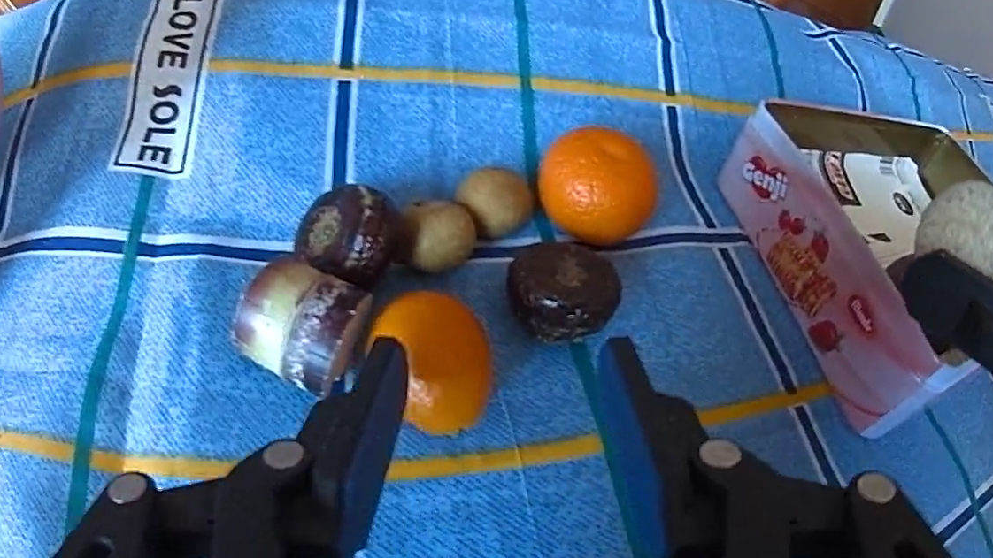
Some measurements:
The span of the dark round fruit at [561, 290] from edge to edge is 37 mm.
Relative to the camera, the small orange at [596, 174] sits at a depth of 193 mm.
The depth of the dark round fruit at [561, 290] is 162 mm.
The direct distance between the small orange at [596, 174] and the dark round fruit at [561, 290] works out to 51 mm.
